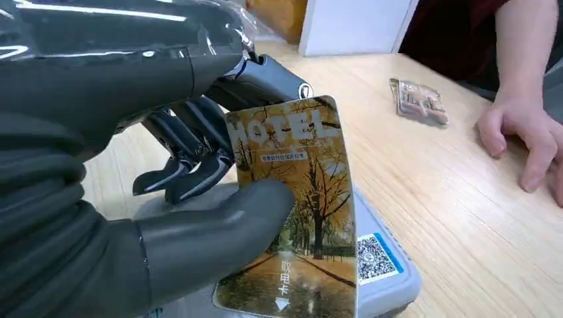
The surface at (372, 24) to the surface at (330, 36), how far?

6.8 cm

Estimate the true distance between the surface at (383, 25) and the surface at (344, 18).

7.1 cm

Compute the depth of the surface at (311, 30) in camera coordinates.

34.5 cm

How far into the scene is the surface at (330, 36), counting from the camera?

36.3 cm

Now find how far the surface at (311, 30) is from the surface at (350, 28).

6.1 cm

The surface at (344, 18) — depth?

35.7 cm

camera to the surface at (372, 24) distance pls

38.3 cm

